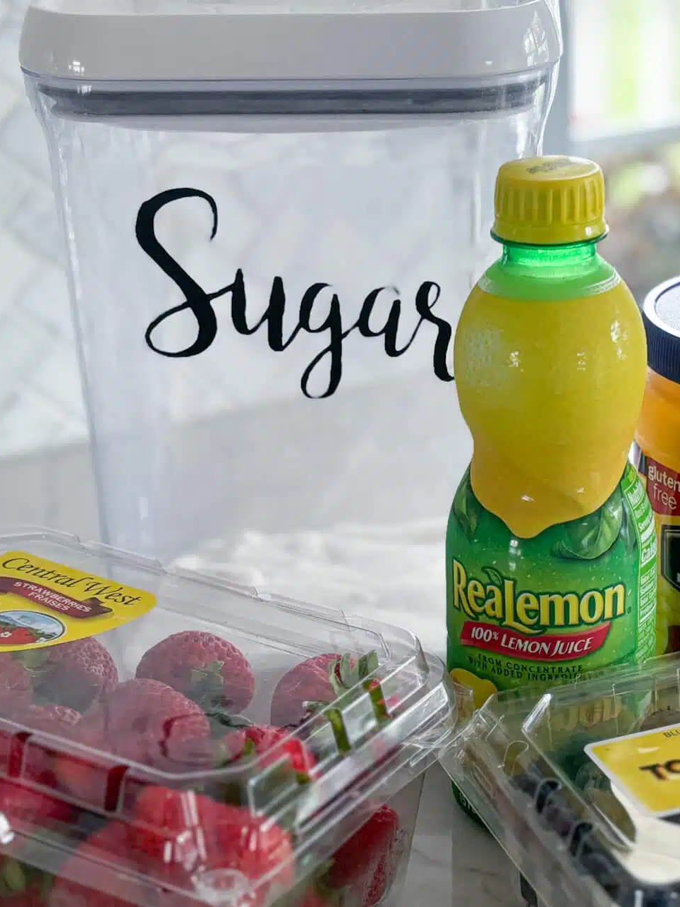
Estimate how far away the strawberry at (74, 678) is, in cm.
66.7
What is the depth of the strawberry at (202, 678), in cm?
67.8
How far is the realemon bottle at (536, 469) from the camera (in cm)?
68.0
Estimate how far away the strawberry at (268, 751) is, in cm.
60.7
